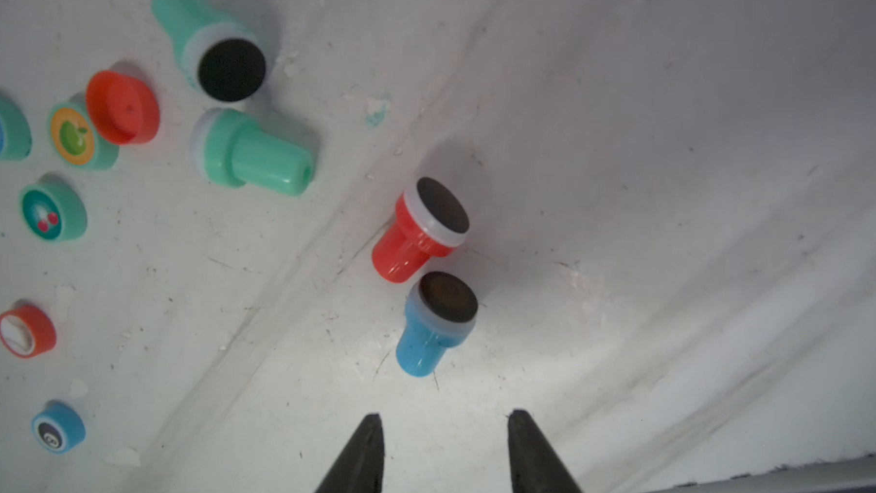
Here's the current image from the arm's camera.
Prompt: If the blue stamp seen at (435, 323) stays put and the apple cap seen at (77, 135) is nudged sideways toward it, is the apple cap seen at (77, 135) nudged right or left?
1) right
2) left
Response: 1

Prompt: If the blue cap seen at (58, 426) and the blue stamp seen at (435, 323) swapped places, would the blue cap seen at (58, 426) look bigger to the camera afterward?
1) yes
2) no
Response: 1

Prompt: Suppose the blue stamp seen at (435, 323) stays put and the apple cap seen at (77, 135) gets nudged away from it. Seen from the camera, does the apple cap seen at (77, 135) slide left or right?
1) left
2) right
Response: 1

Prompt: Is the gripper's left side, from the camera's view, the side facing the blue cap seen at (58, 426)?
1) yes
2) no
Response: 1

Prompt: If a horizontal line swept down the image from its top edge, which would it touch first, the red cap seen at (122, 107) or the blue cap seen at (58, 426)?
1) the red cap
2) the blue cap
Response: 1

